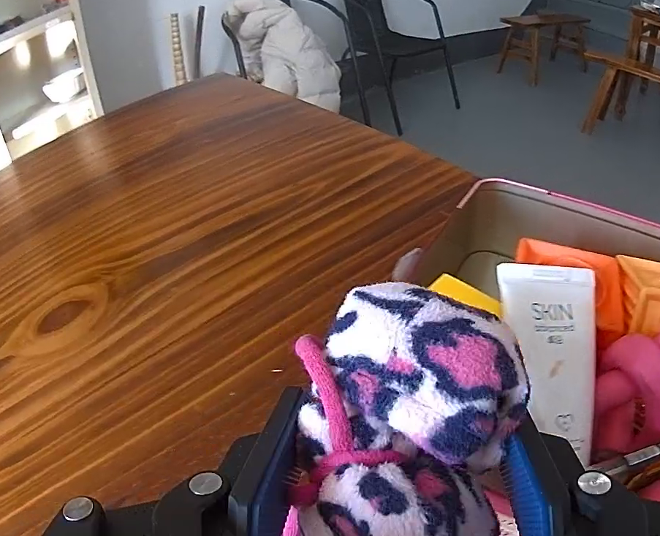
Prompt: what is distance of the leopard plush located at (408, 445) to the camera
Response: 0.086 meters

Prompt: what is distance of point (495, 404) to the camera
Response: 0.084 meters

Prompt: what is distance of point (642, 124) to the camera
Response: 2.174 meters

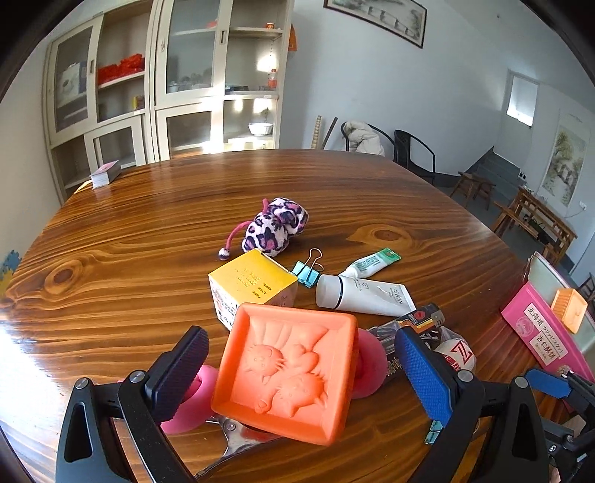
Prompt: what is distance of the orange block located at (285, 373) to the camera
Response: 0.082 meters

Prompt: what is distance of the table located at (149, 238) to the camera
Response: 0.249 meters

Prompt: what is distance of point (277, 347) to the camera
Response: 0.089 meters

